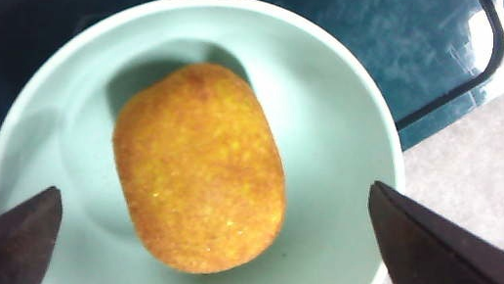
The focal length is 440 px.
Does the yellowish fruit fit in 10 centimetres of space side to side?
yes
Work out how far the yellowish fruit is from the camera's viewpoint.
14 centimetres
